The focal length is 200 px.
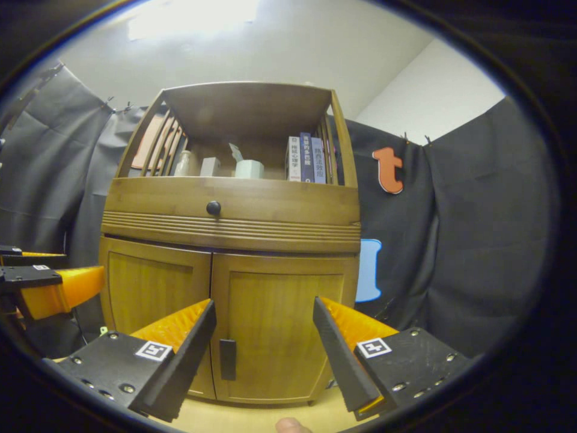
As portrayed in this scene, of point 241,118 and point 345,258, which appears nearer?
point 345,258

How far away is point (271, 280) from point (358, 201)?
0.23 meters

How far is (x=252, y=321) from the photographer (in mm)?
276

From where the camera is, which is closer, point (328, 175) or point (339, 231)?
point (339, 231)

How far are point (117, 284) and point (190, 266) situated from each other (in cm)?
17.2

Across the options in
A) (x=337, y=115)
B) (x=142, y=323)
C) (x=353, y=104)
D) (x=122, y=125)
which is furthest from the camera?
(x=353, y=104)

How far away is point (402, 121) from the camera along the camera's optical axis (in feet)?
5.49

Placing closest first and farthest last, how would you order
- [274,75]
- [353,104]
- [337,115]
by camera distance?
[337,115]
[274,75]
[353,104]

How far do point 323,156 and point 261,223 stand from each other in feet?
1.37

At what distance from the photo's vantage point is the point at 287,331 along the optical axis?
28.2cm

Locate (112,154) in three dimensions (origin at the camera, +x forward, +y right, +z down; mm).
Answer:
(541, -766, -327)

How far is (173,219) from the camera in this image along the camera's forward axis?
0.28 m

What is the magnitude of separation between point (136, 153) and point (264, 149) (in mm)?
462

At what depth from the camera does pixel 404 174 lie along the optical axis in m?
0.90

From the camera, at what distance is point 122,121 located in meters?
0.62

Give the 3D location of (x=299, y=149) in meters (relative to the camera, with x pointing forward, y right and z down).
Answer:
(0.608, 0.040, -0.253)

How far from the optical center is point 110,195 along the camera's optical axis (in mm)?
270

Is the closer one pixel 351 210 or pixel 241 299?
pixel 241 299

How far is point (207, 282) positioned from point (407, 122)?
2358 mm

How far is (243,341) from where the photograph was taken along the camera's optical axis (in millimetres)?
265

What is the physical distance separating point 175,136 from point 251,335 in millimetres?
779

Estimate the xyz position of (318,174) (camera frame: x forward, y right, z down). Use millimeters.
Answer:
(583, 95, -149)

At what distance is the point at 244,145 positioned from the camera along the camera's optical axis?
27.20 inches
